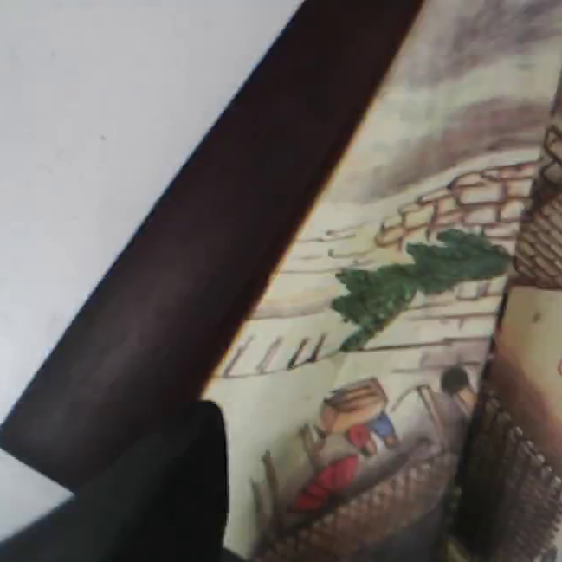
<question>Tell me whether the dark bar at 130,364 is left or right of the end effector.</question>
<answer>left</answer>
<question>If we only count the gripper's forward direction, how far is the dark bar at 130,364 from the fingertips (inches)? Leave out the unit.</question>
<answer>1.4</answer>
